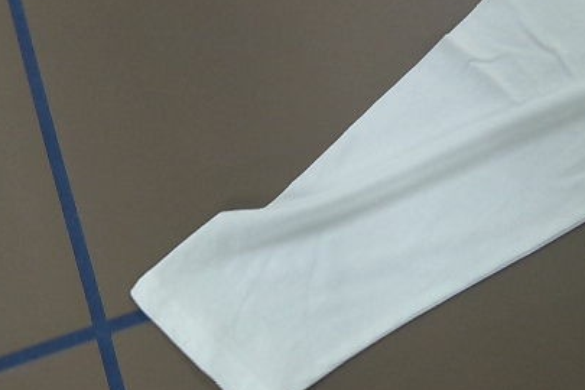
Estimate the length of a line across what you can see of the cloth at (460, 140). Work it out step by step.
True span ≈ 15.7 cm
Endpoints: (415, 67), (529, 251)
Span in pixels = √((529 − 415)² + (251 − 67)²) = 216 px
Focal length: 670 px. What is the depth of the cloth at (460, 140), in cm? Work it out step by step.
Depth = focal length × true span / span in pixels = 670 × 15.7 / 216 = 48.7 cm
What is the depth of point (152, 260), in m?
0.47
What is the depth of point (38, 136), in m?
0.49
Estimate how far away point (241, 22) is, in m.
0.51
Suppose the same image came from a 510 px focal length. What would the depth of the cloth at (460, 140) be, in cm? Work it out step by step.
Depth = focal length × true span / span in pixels = 510 × 15.7 / 216 = 37.1 cm
